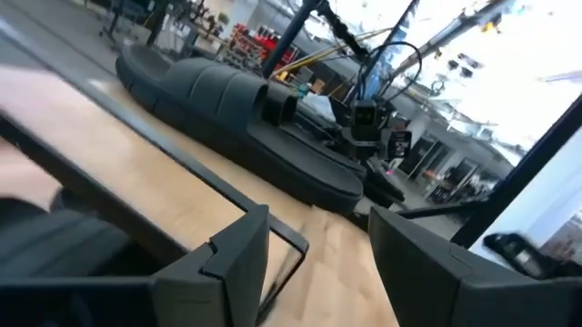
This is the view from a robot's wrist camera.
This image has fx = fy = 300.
<question>Depth to the point at <118, 264>, please. Answer in inches.</question>
<answer>~7.9 inches</answer>
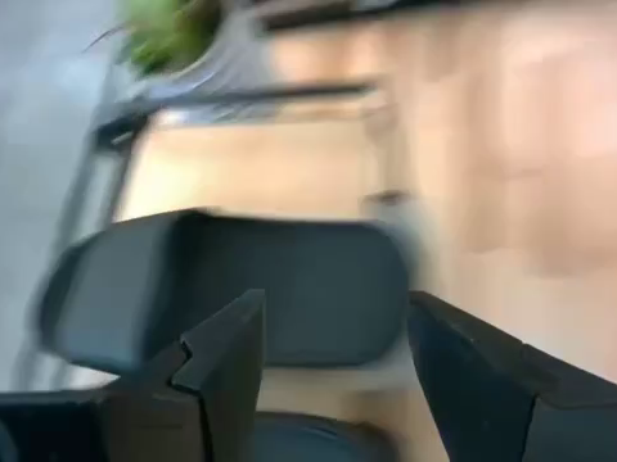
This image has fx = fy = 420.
<question>Depth to the point at <138, 354>, please. Answer in inches.</question>
<answer>~8.1 inches</answer>
